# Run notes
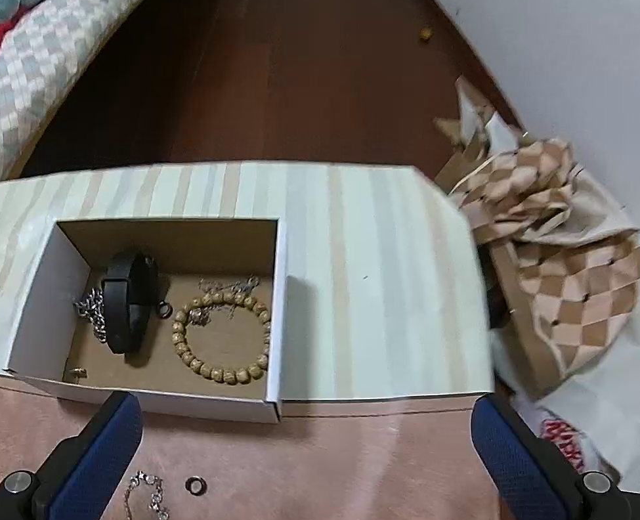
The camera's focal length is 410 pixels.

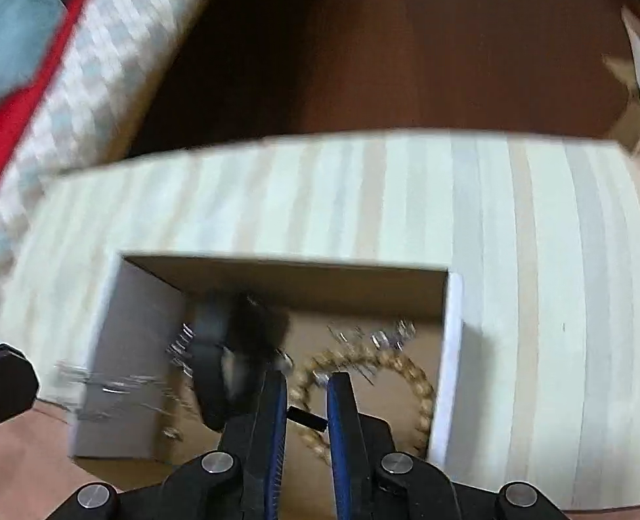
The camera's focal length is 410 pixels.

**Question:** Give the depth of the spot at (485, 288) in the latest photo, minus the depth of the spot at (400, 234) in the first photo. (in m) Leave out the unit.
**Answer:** -0.127

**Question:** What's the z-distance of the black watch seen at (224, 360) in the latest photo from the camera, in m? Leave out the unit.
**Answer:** 0.188

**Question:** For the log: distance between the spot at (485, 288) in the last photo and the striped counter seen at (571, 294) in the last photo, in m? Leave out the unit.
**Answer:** 0.050

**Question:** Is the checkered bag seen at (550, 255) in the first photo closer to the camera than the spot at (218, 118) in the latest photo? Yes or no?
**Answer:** yes

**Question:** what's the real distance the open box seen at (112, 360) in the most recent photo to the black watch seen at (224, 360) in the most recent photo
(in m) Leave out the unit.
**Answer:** 0.069

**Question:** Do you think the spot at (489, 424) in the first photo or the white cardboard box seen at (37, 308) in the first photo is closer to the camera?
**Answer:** spot at (489, 424) in the first photo

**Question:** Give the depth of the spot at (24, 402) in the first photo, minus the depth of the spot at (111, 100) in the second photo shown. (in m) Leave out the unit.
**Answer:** -0.211

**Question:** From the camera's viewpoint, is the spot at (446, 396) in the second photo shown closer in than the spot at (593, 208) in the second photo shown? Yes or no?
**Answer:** yes

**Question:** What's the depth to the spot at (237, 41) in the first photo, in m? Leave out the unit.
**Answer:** 1.346

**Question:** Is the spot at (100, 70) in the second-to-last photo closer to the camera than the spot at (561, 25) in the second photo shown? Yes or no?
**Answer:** no

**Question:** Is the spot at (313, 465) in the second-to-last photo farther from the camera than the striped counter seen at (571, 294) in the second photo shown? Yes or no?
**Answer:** yes

